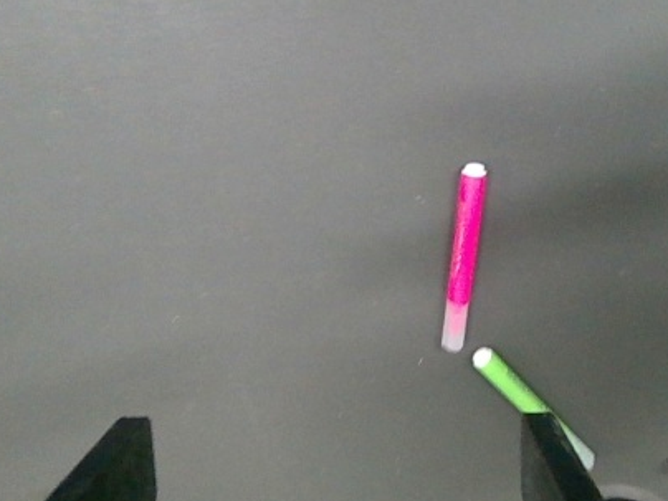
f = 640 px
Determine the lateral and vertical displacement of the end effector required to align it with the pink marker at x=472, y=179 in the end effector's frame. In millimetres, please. 68 millimetres to the right and 63 millimetres up
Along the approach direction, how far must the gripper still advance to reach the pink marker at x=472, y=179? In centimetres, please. 25.4 centimetres
